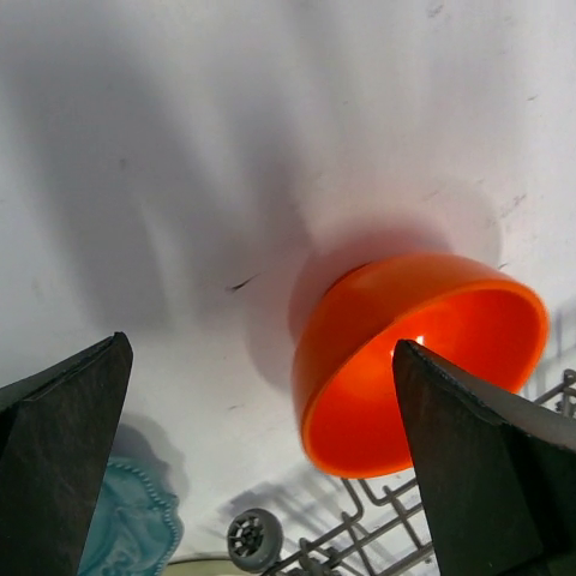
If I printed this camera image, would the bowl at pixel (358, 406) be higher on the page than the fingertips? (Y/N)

N

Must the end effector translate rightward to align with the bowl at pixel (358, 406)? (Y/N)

Y

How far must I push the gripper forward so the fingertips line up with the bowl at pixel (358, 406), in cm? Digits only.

2.0

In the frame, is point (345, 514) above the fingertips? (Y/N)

N

